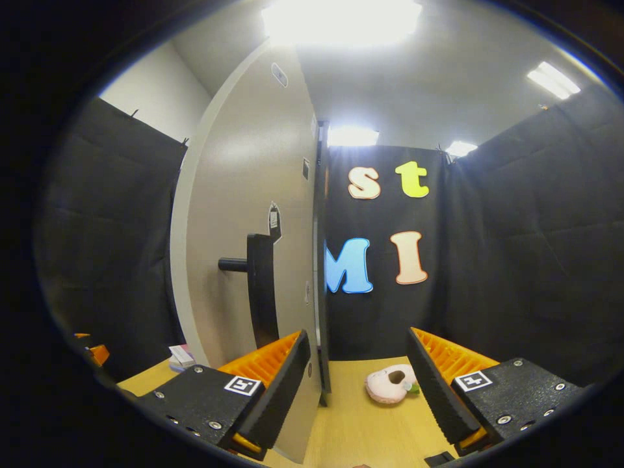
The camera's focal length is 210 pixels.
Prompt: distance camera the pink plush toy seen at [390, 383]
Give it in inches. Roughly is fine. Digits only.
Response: 17

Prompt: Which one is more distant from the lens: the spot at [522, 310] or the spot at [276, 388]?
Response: spot at [522, 310]

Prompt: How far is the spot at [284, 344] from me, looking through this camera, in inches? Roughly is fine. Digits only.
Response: 5

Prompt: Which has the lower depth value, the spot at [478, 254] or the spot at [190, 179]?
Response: spot at [190, 179]

